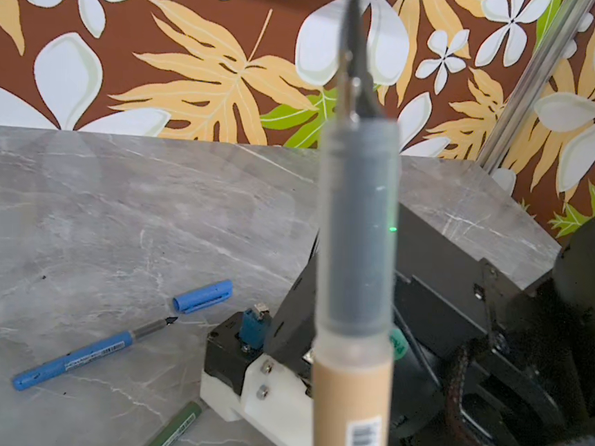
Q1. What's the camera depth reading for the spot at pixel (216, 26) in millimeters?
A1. 582 mm

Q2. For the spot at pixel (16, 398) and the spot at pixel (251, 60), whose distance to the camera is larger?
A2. The spot at pixel (251, 60)

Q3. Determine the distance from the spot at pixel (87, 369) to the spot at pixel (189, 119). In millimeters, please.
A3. 364 mm

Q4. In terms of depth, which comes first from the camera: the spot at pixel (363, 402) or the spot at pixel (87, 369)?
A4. The spot at pixel (363, 402)

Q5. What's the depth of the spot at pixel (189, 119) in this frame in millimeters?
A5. 637 mm

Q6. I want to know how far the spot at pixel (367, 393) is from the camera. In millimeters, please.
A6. 59 mm

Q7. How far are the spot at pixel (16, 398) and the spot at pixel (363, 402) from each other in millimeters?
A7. 341 mm

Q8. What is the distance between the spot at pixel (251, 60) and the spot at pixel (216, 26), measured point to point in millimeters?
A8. 59 mm

